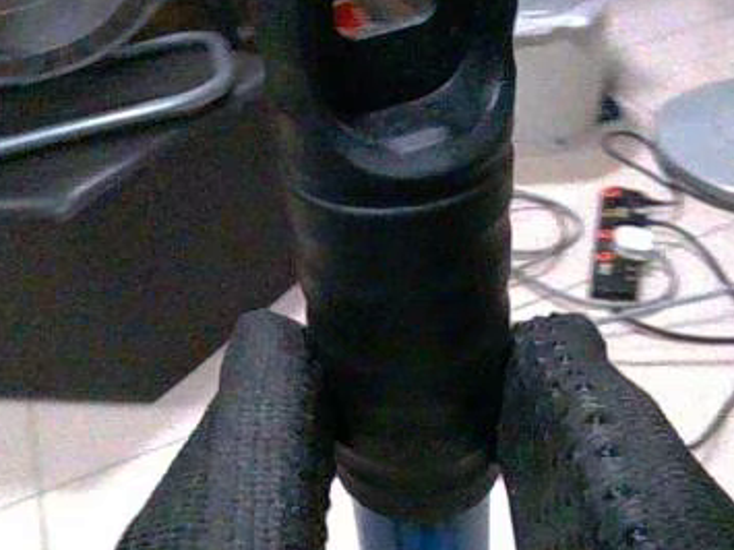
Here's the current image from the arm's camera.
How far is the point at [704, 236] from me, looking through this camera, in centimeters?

112.0cm.

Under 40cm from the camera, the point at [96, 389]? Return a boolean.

False

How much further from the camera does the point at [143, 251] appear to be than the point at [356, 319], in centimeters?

84.4cm.

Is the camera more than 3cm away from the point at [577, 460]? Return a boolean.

True

